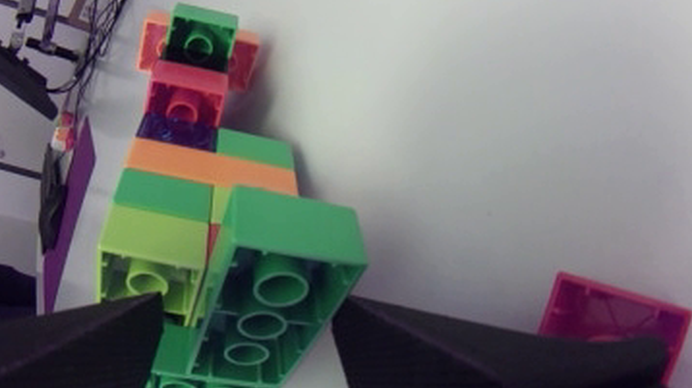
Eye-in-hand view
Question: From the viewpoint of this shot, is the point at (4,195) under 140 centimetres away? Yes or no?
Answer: No.

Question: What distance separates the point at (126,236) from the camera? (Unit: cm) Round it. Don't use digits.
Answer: Eleven centimetres.

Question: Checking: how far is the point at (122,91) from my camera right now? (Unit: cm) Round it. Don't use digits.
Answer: Fifty-one centimetres.

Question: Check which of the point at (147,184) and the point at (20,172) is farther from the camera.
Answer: The point at (20,172).

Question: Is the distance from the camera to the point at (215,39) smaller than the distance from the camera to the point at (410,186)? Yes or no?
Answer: No.

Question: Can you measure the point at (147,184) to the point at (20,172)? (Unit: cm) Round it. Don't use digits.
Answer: Two hundred eighty-three centimetres.

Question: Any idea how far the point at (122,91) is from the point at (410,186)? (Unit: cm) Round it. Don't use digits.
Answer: Fifty centimetres.

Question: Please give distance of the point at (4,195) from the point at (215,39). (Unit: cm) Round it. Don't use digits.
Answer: Two hundred eighty-six centimetres.

